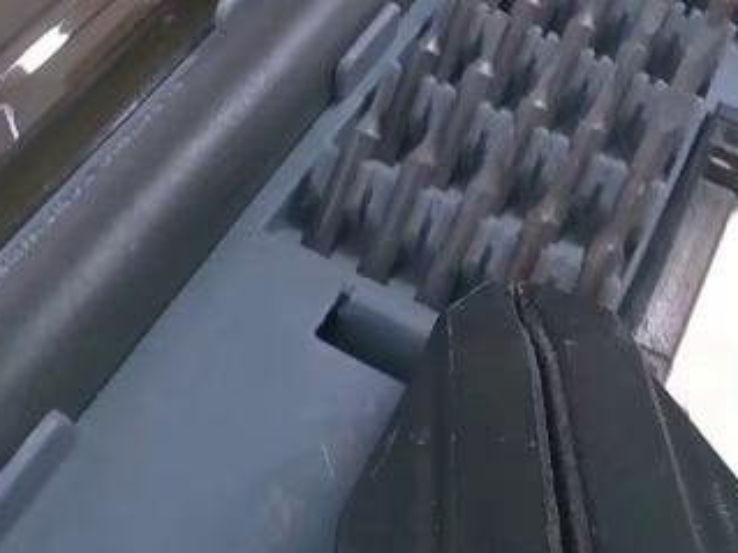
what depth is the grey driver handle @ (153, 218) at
0.101 meters.

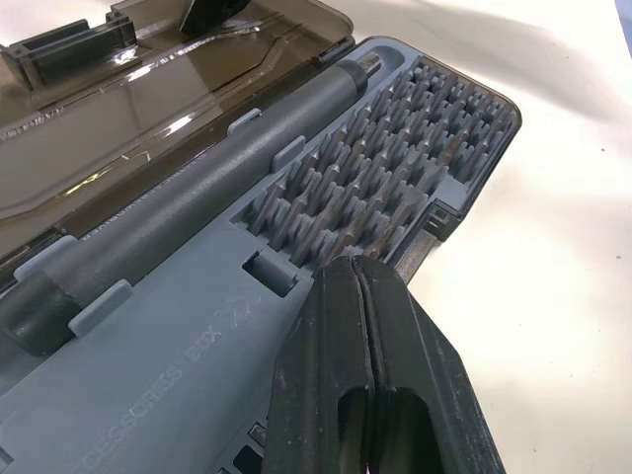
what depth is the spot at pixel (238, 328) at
0.097 meters.

